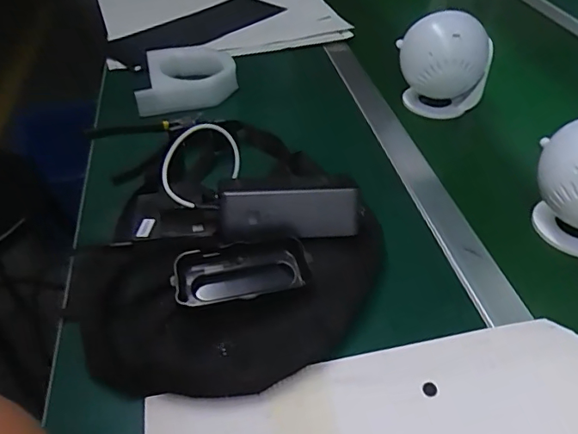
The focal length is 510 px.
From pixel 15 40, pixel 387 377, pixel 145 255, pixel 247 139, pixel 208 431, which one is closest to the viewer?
pixel 208 431

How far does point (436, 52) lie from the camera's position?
61.6cm

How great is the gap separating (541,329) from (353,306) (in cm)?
15.3

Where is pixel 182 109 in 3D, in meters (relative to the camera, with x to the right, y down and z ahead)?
(-0.143, -0.144, 0.682)

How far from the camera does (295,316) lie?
0.40 meters

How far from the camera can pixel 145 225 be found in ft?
1.53

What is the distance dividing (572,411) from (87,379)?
1.141 feet

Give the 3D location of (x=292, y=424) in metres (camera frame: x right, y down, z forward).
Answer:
(0.002, 0.144, 0.354)

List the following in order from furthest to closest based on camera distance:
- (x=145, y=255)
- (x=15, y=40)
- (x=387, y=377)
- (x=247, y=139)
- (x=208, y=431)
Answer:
(x=15, y=40), (x=247, y=139), (x=145, y=255), (x=387, y=377), (x=208, y=431)

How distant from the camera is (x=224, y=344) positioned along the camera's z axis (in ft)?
1.24

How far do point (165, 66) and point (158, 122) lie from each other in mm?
119

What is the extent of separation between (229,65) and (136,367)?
46.4 centimetres

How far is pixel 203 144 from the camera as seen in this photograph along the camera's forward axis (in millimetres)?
573

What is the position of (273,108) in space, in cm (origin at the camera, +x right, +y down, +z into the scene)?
(-2.1, -14.8, 69.7)

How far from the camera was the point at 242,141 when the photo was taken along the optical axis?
634 mm

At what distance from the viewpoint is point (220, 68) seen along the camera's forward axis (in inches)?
27.88

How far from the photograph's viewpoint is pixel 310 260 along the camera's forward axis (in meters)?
0.42

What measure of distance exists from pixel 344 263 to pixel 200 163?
0.23 m

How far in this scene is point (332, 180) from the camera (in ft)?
1.54

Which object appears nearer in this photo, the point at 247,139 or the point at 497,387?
the point at 497,387

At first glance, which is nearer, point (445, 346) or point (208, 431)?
point (208, 431)

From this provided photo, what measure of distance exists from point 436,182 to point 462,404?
0.41m

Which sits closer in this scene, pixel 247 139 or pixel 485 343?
pixel 485 343
